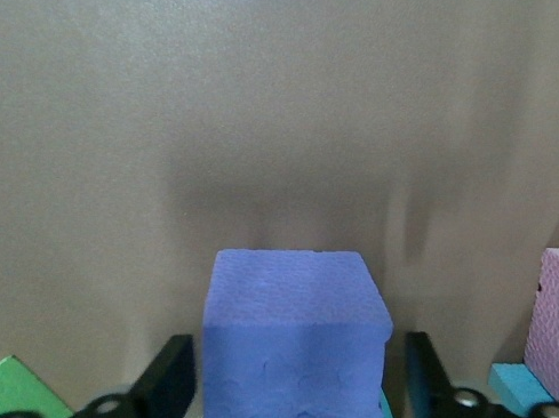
Can you tell me the distance from the gripper's fingers to the purple cube at pixel (294,348)?
Answer:
~3.9cm
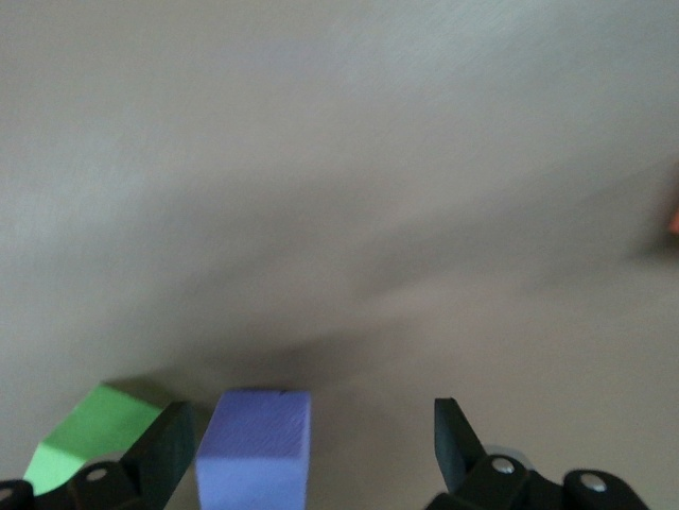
Can you tell me the distance from the gripper's fingers to the purple cube at pixel (255,452)?
Answer:
~8.6cm
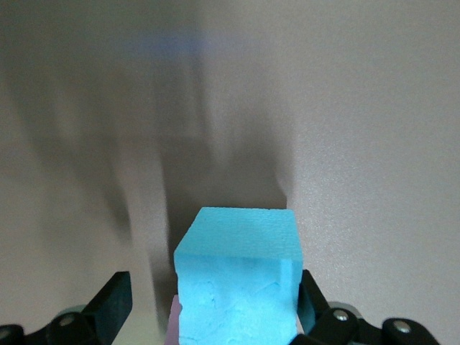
Can you tell me the distance from the gripper's fingers to the blue cube at pixel (237,288)?
Answer:
~3.7cm
